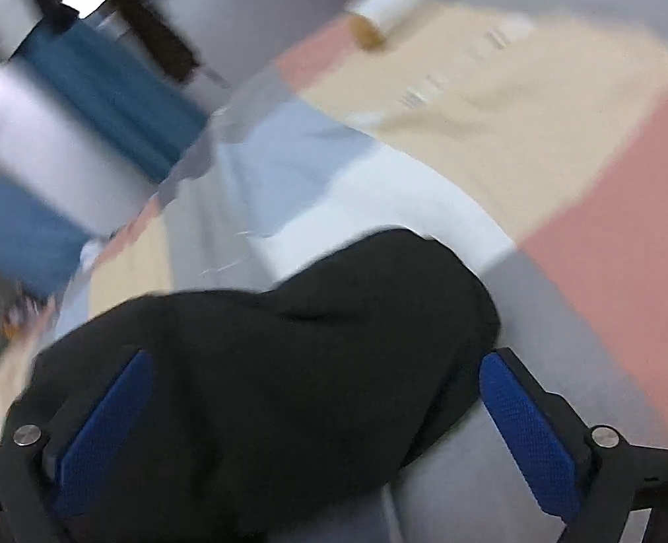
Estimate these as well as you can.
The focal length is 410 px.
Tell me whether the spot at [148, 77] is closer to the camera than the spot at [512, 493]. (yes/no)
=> no
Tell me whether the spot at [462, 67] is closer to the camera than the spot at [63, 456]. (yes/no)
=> no
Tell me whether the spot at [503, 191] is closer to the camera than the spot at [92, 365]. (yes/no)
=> no
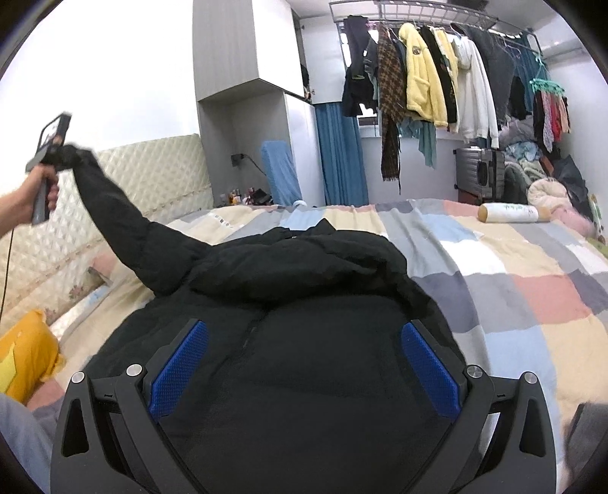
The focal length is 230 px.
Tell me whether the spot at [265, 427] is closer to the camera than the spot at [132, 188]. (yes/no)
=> yes
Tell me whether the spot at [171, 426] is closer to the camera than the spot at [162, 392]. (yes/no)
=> no
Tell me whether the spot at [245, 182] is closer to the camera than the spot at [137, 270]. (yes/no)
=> no
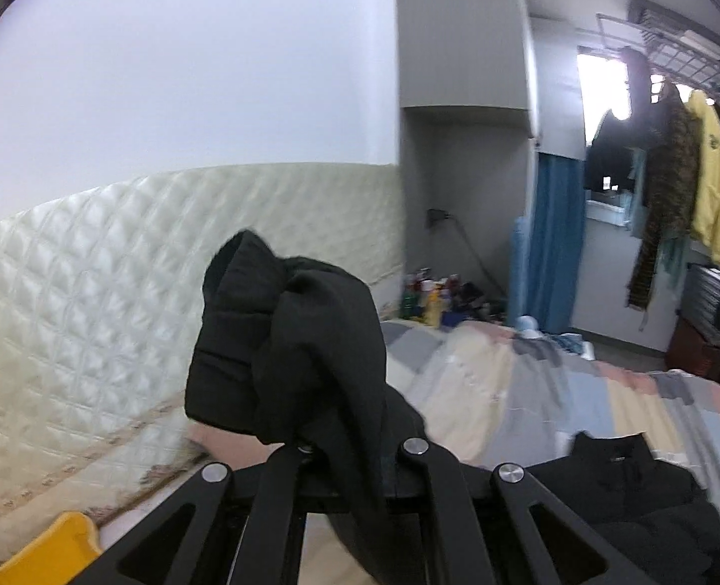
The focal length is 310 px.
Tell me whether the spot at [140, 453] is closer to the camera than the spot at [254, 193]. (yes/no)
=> yes
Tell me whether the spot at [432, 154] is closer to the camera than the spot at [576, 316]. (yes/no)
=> yes
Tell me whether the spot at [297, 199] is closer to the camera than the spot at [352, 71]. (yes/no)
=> yes
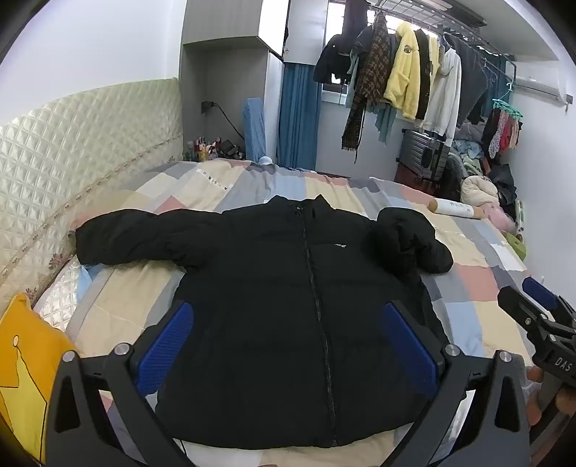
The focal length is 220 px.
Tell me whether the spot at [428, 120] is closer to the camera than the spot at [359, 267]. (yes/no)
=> no
